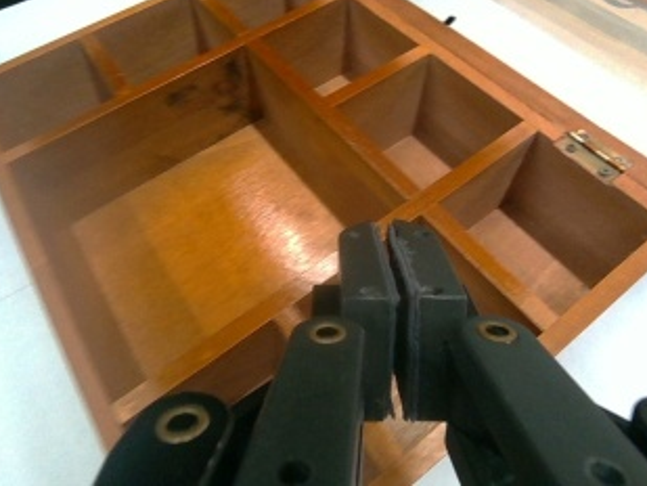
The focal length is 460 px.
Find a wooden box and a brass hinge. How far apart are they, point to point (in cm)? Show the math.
Wooden box: pixel (252, 116), depth ≈ 25.5 cm
Brass hinge: pixel (589, 153), depth ≈ 17.4 cm
Offset across the image ≈ 15.0 cm
Depth offset = 25.5 − 17.4 = 8.1 cm
Distance = √(offset across the image² + depth offset²) = √(15.0² + 8.1²) = 17.0 cm
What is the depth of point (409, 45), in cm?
21.8
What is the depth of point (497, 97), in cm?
19.0
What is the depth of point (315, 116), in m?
0.20
